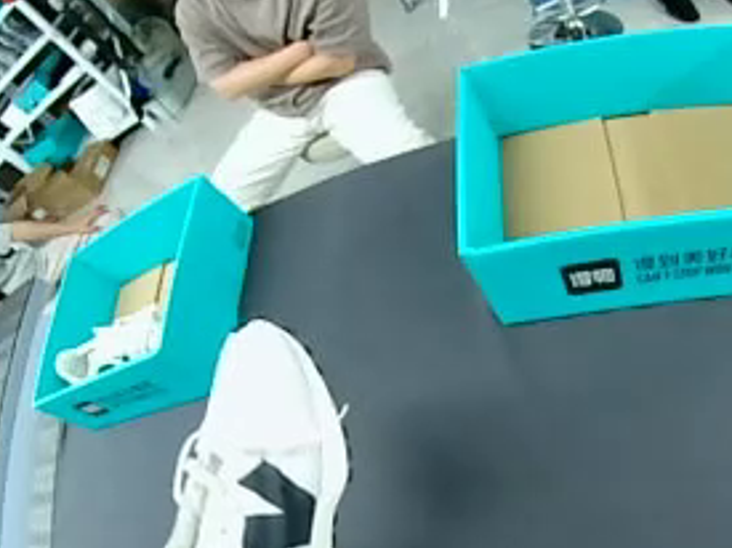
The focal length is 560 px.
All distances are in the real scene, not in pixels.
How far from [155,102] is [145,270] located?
268.5cm

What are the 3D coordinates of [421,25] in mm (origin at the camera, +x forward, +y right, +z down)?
(2578, 198, -1245)

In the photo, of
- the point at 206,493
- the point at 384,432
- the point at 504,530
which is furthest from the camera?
the point at 384,432

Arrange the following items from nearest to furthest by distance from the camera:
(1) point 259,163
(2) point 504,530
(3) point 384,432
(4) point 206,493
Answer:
(4) point 206,493 < (2) point 504,530 < (3) point 384,432 < (1) point 259,163

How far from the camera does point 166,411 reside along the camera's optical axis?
32.34 inches

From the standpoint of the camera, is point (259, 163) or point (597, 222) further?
point (259, 163)

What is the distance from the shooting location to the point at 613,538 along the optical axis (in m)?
0.43

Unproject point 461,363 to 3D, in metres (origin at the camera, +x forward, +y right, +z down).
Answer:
(0.603, 0.105, 0.098)

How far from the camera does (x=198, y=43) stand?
1.27m

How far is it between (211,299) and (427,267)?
1.025ft

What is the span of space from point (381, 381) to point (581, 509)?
0.899 feet

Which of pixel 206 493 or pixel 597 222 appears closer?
pixel 206 493

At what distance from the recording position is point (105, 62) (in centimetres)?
309.8

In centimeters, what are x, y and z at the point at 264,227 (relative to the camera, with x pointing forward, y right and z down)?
(90.9, -16.6, -8.1)

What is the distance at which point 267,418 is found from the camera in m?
0.39

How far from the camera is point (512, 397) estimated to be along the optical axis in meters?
0.55

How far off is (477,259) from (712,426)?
27.4cm

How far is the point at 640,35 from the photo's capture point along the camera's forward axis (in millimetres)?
572

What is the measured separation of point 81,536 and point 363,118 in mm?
1061

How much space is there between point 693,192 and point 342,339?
46.3 cm

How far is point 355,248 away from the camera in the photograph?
0.78m

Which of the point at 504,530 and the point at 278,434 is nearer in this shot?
the point at 278,434

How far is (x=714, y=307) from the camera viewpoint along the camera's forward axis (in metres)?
0.49
